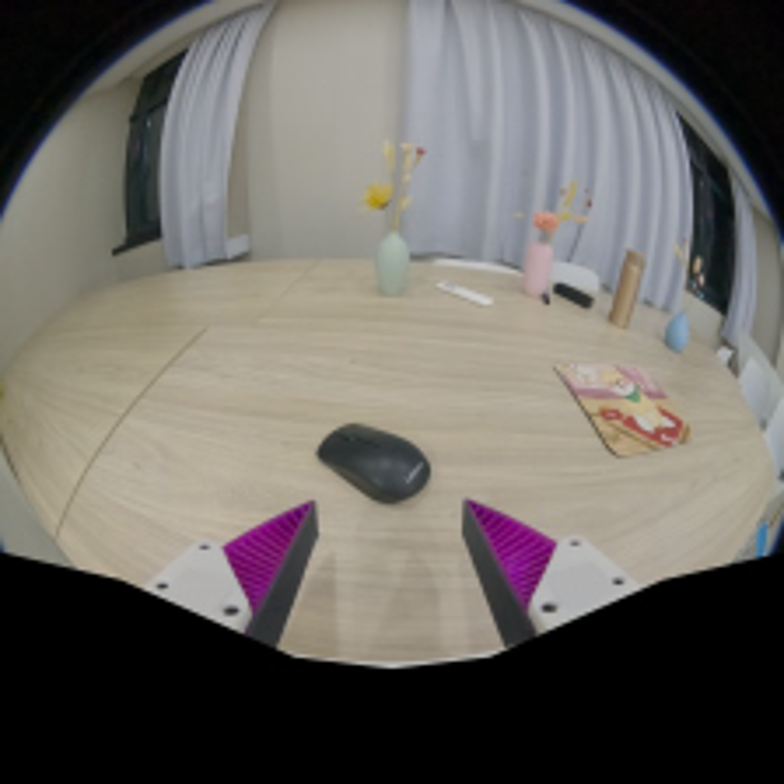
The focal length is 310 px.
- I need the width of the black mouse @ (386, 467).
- Best guess: 5.3 cm.
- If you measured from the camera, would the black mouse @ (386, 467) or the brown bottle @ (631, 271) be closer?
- I'd say the black mouse.
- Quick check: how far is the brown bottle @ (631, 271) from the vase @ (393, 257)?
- That's roughly 59.9 cm.
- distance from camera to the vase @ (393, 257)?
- The vase @ (393, 257) sits about 57.2 cm away.
